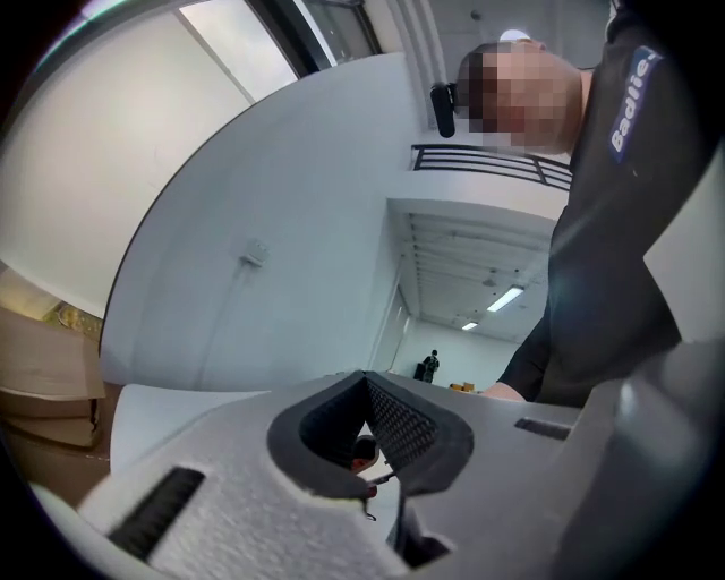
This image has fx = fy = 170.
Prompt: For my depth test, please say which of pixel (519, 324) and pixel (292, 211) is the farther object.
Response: pixel (519, 324)

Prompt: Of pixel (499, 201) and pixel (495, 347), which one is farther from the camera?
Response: pixel (495, 347)

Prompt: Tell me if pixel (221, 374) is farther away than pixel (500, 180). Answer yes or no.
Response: no

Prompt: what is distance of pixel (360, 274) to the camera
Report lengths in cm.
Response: 137.8 cm

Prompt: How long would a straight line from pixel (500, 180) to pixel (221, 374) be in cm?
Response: 226.8 cm

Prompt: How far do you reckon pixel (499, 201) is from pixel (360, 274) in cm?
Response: 131.6 cm

